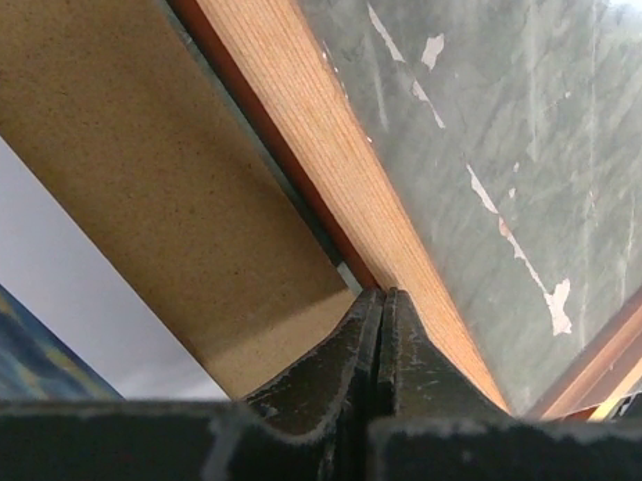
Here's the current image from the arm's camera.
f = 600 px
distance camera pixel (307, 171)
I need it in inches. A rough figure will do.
5 in or so.
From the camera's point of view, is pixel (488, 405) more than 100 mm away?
nope
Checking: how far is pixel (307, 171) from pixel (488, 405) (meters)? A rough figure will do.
Just about 0.06 m.
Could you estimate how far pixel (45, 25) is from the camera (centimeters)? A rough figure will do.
It's 10 cm away.
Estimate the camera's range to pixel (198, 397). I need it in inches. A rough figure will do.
Depth: 6 in.
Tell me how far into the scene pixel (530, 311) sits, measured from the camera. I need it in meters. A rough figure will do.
I'd say 0.22 m.
